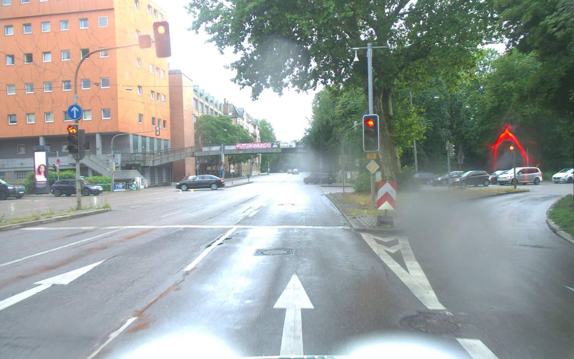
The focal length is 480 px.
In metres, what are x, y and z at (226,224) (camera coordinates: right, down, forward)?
(-1.95, 1.36, 14.48)

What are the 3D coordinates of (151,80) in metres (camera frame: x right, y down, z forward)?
(-21.82, -14.21, 75.18)

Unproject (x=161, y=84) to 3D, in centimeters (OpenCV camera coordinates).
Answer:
(-2124, -1428, 7870)

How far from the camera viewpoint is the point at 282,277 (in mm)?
7060

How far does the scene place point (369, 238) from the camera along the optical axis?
11499 mm

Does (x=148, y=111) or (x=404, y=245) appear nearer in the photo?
(x=404, y=245)

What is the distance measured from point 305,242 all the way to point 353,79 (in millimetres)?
20660

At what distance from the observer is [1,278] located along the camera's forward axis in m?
7.18

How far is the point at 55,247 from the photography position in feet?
33.9

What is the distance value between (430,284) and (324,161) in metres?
64.1

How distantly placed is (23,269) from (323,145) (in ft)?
212

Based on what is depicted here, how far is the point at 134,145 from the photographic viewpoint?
233ft

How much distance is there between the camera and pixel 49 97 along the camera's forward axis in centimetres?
6613

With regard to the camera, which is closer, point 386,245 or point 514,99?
point 386,245

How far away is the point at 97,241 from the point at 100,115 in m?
59.2

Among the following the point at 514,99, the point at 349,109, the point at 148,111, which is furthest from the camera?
the point at 148,111

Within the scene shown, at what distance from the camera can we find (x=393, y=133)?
104ft

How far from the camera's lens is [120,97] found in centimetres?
6547

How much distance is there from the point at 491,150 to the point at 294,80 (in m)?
45.2

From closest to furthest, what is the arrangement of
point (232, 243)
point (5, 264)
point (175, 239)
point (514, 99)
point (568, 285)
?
point (568, 285), point (5, 264), point (232, 243), point (175, 239), point (514, 99)

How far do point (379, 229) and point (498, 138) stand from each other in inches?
2278

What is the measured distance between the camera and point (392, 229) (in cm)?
1308

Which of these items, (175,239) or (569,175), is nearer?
(175,239)
